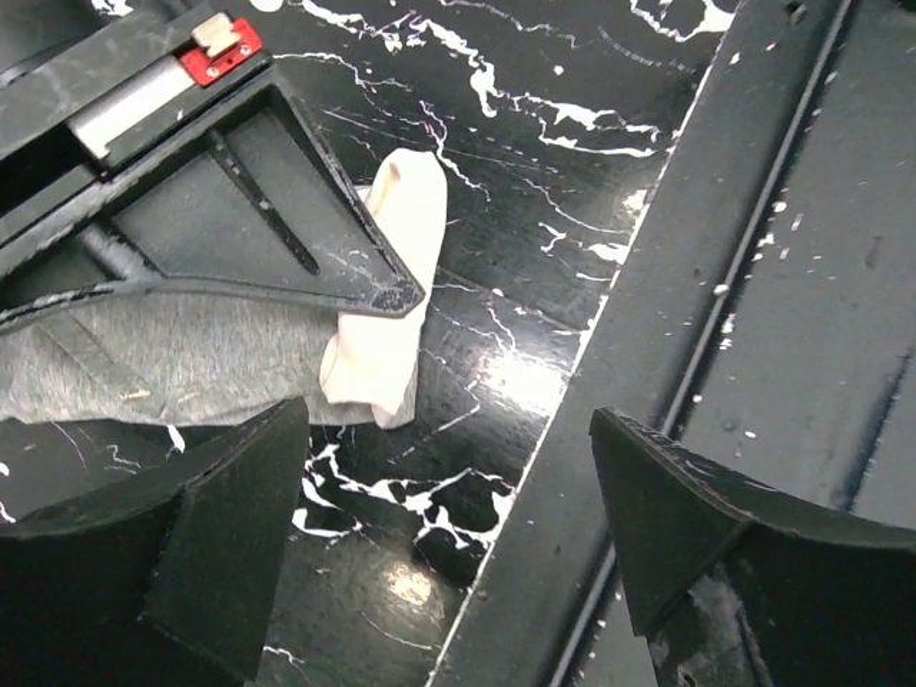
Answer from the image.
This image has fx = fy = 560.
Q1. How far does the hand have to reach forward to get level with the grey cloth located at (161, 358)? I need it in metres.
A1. Close to 0.041 m.

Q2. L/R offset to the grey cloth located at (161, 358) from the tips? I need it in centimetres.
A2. 10.4 cm left to line up with the grey cloth located at (161, 358).

